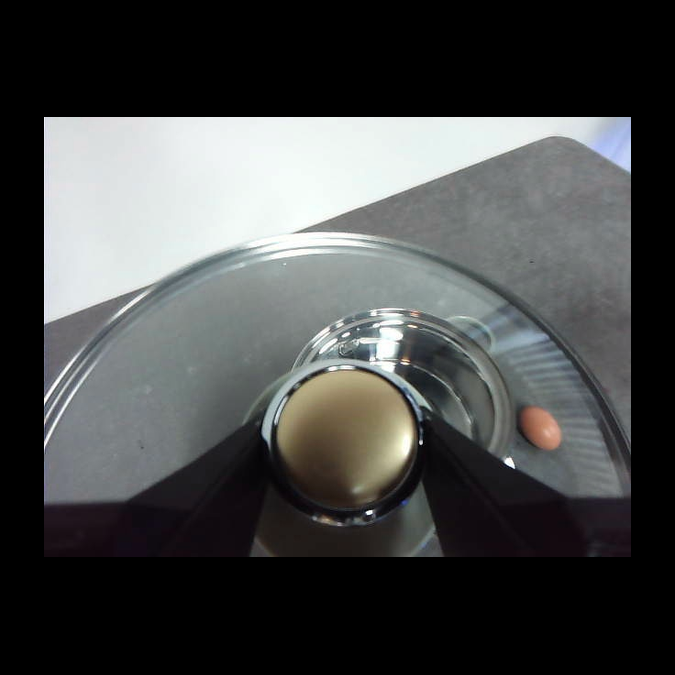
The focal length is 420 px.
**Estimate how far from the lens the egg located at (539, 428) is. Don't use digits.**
five hundred twenty millimetres

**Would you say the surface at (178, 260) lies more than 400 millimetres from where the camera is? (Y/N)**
Y

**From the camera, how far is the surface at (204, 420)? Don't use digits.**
five hundred seventy-four millimetres

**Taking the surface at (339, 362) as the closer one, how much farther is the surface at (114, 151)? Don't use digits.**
four hundred twenty millimetres

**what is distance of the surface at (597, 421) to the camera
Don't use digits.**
one hundred eighty millimetres

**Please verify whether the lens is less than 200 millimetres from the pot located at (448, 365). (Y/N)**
N

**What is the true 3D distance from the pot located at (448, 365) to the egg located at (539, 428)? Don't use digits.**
one hundred forty millimetres

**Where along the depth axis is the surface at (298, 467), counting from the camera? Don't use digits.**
ninety-seven millimetres

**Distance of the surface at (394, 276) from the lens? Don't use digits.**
seven hundred twenty-two millimetres

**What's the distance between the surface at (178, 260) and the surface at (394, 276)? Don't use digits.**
three hundred seventy-one millimetres

